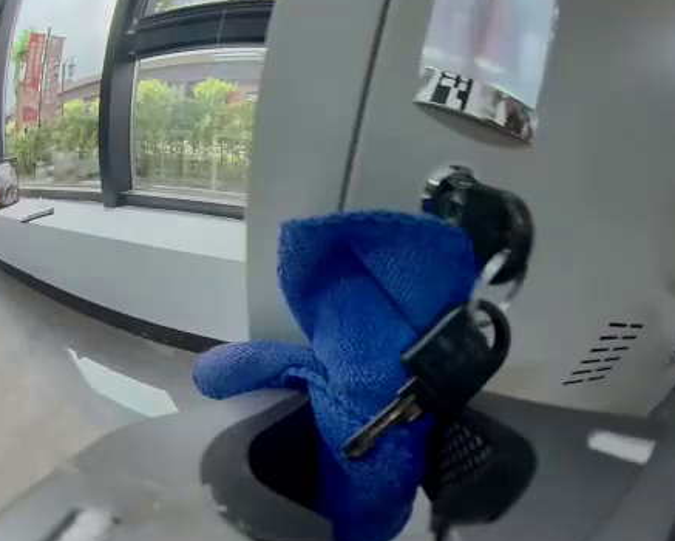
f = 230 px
As the crow flies, the black key at (x=436, y=359) to the blue cloth at (x=359, y=320) is 2.5 cm.
Seen from the camera, the black key at (x=436, y=359) lies at a depth of 6.0 cm.
Between pixel (x=215, y=88) and pixel (x=343, y=370), the one that lies farther from the camera is pixel (x=215, y=88).
The estimated depth of pixel (x=391, y=296) from the camera is 6.8 cm.
In camera coordinates, the blue cloth at (x=359, y=320) has a depth of 6.9 cm.
From the viewpoint of this photo, pixel (x=317, y=374) is 7.5 cm away.
The distance between the lens and pixel (x=322, y=411) is 7.2 cm.
